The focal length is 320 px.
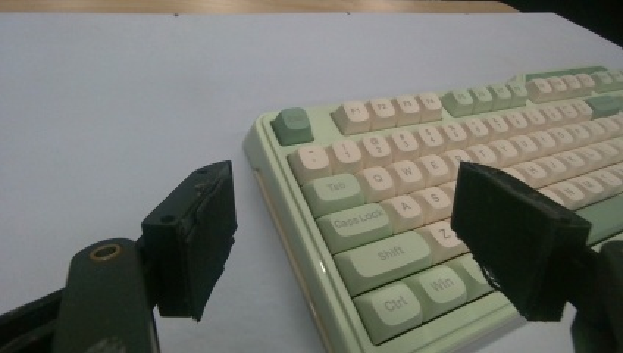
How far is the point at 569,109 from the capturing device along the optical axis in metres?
0.235

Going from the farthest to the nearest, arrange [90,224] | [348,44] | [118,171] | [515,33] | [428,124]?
1. [515,33]
2. [348,44]
3. [428,124]
4. [118,171]
5. [90,224]

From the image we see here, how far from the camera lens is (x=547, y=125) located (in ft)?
0.735

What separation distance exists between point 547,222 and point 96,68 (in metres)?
0.286

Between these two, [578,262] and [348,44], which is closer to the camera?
[578,262]

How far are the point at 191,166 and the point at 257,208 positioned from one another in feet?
0.160

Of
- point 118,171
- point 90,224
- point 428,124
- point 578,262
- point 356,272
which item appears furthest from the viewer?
point 428,124

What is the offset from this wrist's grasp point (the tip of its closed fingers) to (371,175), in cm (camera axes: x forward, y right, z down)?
(4.8, 2.0, -0.2)

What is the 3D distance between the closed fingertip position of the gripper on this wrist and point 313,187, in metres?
0.038

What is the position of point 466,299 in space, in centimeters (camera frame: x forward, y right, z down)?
(13.0, 6.4, 5.0)

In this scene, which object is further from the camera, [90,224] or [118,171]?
[118,171]

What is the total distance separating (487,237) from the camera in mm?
84

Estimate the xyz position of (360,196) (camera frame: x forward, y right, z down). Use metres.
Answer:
(0.151, 0.023, 0.009)

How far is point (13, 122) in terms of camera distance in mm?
189

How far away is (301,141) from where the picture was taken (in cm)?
17.3

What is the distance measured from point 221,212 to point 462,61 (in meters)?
0.354

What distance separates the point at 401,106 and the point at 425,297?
0.115m

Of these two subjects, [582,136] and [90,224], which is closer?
[90,224]

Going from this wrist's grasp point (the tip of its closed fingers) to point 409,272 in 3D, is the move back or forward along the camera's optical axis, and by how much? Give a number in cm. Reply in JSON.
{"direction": "forward", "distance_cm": 2.2}

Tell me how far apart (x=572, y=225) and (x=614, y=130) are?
244 millimetres

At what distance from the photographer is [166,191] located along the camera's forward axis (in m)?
0.173

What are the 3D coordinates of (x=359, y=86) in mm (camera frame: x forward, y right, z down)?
(280, 42, -79)

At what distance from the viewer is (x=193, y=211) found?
0.071 metres

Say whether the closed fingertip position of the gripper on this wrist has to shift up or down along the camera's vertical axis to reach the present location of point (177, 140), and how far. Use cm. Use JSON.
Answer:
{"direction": "up", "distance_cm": 2.5}

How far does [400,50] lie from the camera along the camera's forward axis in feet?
1.115

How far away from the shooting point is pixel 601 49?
448 millimetres

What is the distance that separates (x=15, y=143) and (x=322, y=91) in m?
0.202
